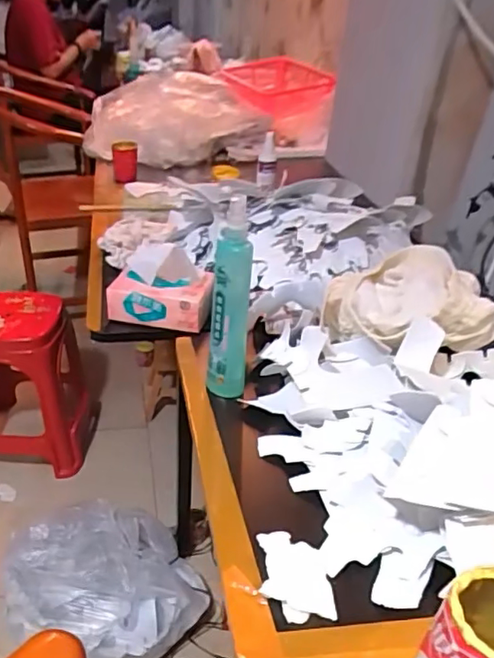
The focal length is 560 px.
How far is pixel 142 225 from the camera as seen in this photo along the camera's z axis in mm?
959

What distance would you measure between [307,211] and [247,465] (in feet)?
1.372

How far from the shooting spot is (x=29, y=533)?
109.5 centimetres

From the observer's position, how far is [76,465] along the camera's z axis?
1.578m

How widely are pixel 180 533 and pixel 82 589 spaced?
39.7 centimetres

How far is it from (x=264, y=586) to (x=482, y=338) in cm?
38.9

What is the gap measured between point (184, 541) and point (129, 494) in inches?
10.64

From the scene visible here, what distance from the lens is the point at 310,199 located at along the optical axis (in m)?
0.852

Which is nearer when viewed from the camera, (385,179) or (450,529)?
(450,529)

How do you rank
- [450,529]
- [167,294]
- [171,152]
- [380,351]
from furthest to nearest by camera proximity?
[171,152]
[167,294]
[380,351]
[450,529]

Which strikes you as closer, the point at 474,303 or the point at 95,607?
the point at 474,303

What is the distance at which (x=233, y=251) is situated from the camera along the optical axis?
57.3cm

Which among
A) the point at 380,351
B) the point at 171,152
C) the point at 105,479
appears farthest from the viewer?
the point at 105,479

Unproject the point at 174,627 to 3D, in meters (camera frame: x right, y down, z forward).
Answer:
(-0.147, 0.627, 1.083)

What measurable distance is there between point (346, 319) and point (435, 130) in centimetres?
48.5

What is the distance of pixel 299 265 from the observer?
32.16 inches

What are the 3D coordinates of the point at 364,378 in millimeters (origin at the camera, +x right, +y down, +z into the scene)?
(119, 56, 607)

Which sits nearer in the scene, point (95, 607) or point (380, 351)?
point (380, 351)

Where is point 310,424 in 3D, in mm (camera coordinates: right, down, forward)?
(64, 102, 590)

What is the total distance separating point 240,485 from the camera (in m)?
0.557

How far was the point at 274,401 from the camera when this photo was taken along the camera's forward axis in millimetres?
642

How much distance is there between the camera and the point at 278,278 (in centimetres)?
82.0

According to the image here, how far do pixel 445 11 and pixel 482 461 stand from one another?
742mm
